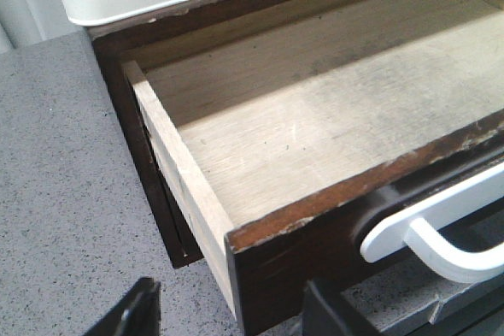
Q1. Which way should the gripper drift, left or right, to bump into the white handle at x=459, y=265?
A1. right

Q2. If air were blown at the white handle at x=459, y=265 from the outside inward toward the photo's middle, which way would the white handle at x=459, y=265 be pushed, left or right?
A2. left

